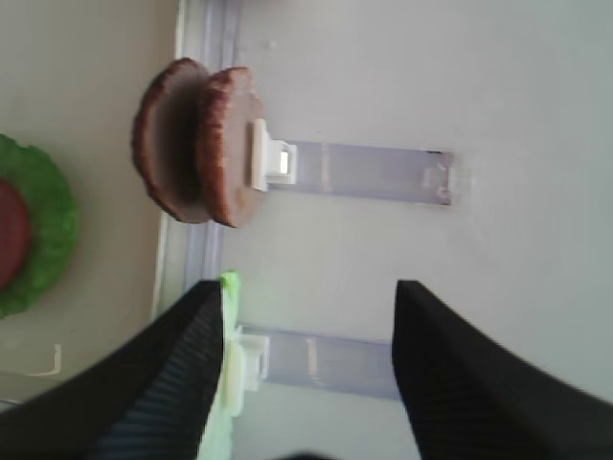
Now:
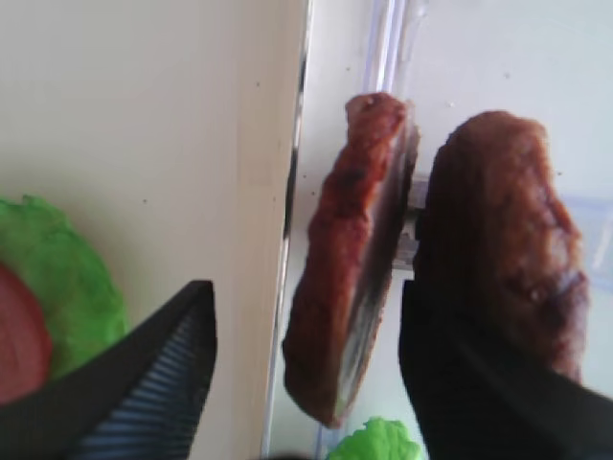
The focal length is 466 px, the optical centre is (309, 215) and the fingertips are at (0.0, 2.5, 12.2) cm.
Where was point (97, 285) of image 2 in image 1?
[62, 194]
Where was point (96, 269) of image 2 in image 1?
[62, 185]
